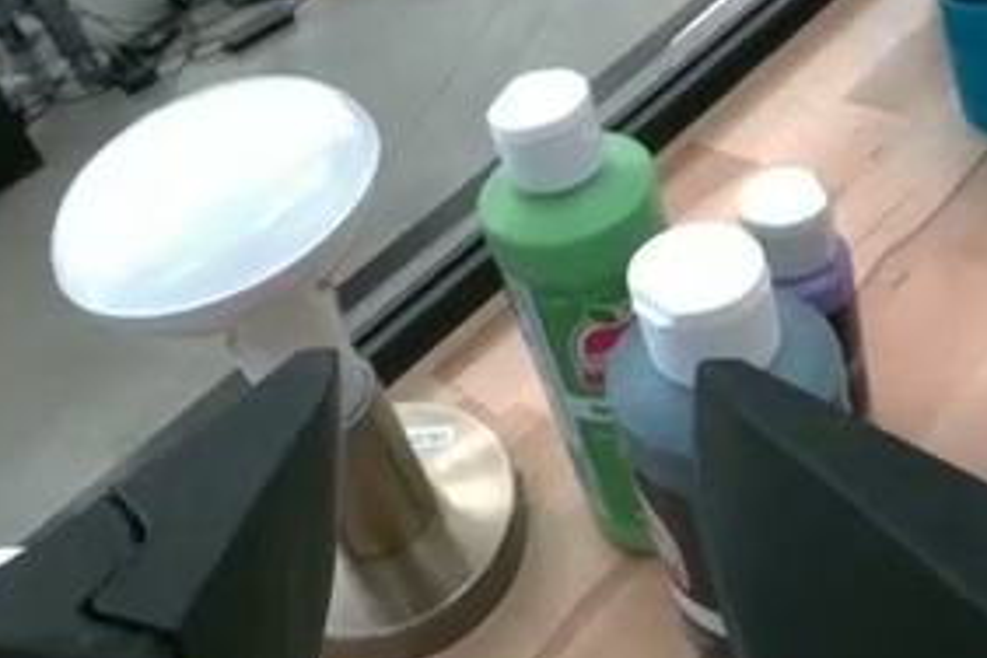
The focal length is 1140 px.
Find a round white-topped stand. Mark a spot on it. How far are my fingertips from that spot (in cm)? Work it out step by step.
Where the fingertips would meet: pixel (521, 401), depth ≈ 11.0 cm
Round white-topped stand: pixel (208, 222), depth ≈ 29.3 cm
Forward = object depth − fingertip depth = 29.3 − 11.0 = 18.3 cm
Right of the fingertips ≈ -6.4 cm
Down from the fingertips ≈ -1.4 cm
Total distance = √(forward² + right² + down²) = √(18.3² + (-6.4)² + (-1.4)²) = 19.4 cm
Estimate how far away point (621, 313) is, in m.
0.304
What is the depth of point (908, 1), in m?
0.566
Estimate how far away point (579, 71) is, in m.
2.272
